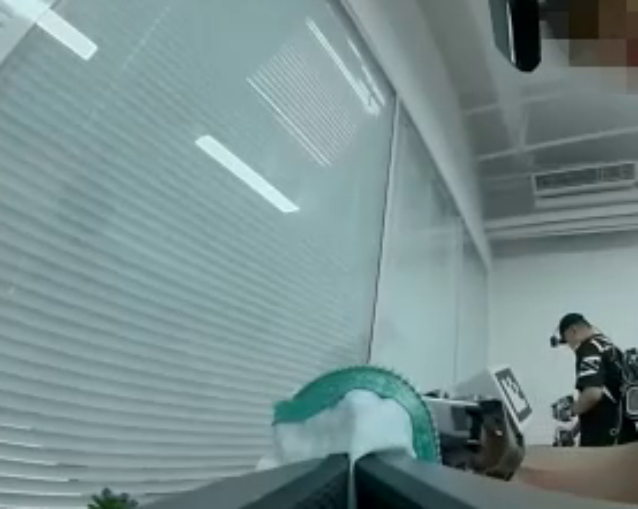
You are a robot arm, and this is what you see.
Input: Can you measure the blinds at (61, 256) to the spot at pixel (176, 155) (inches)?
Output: 10.5 inches
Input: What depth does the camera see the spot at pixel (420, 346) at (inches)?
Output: 54.1 inches
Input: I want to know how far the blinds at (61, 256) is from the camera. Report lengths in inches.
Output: 16.8 inches
